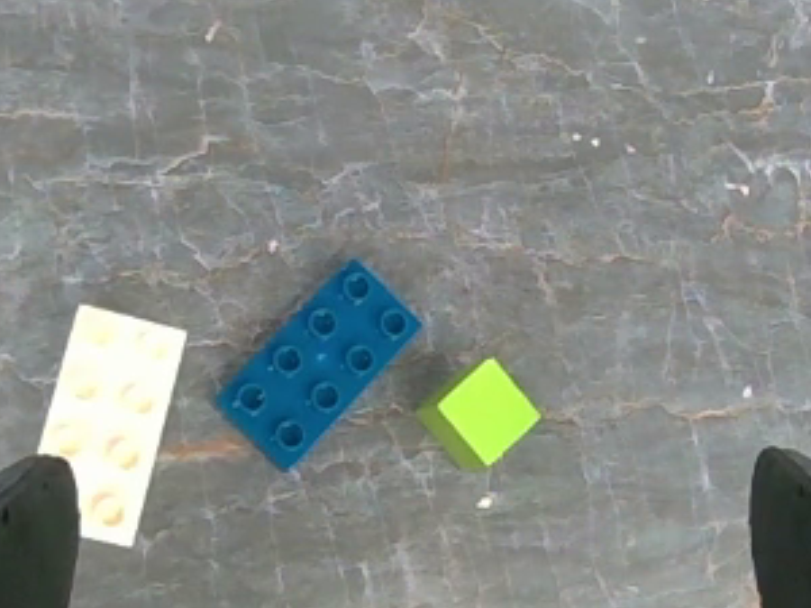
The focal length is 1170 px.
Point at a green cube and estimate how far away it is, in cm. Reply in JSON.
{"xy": [479, 414], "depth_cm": 35.7}
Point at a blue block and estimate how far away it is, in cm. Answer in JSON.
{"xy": [352, 325], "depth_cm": 36.4}
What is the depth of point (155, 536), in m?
0.35
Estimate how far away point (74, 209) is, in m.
0.35
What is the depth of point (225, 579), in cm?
35.0
